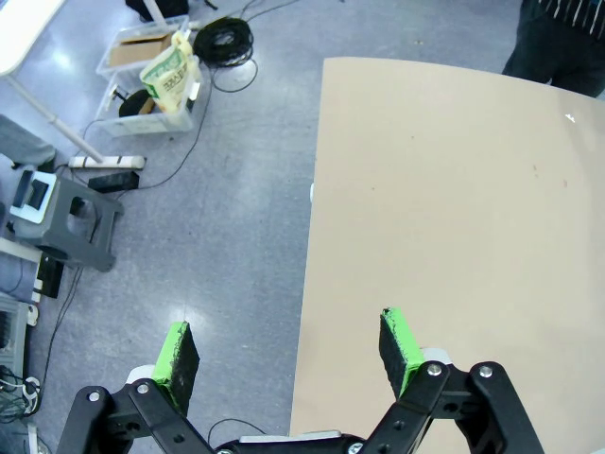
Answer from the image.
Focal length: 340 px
In this image, which is closer: the point at (x=413, y=188) or the point at (x=133, y=58)?
The point at (x=413, y=188)
Has the point at (x=435, y=88) got more than 0.95 metres of space between it and the camera? Reply YES or NO.
NO
whether the point at (x=344, y=25) is farther from the viewer than the point at (x=255, y=347)
Reply YES or NO.
YES
nearer the camera? the point at (x=413, y=235) or the point at (x=254, y=156)
The point at (x=413, y=235)
In three-dimensional space, how far apart are the point at (x=344, y=25) and the point at (x=435, y=88)?
1.67 metres
what's the real distance the point at (x=133, y=58) to the point at (x=413, y=188)
1.97 metres
